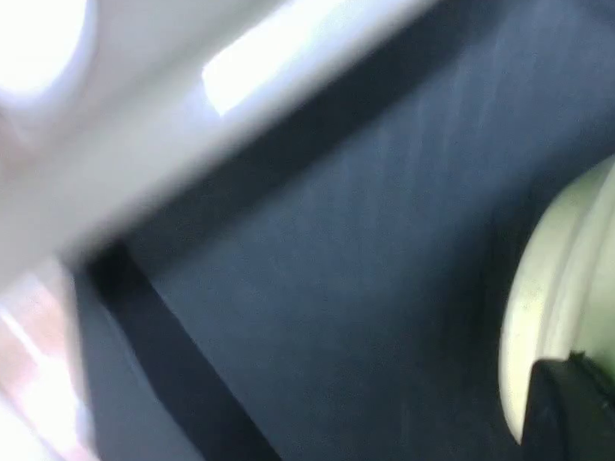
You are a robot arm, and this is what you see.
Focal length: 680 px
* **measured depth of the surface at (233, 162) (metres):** 0.22
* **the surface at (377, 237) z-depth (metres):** 0.23
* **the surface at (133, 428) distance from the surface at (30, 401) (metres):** 0.03
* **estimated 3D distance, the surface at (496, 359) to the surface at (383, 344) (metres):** 0.04
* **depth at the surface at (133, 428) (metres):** 0.23
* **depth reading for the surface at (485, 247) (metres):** 0.23
